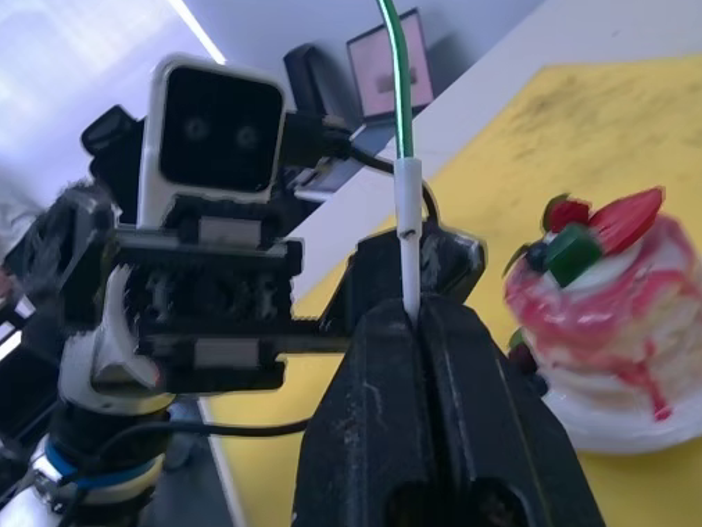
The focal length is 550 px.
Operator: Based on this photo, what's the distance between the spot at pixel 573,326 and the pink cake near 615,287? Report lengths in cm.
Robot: 2 centimeters.
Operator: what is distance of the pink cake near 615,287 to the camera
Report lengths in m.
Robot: 0.22 meters.
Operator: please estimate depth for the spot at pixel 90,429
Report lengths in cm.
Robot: 29 centimeters.
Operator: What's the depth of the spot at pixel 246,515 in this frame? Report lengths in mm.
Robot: 369 millimeters.
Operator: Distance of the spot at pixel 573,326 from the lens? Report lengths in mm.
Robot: 225 millimeters.
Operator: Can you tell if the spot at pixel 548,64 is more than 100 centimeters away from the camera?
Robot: No.
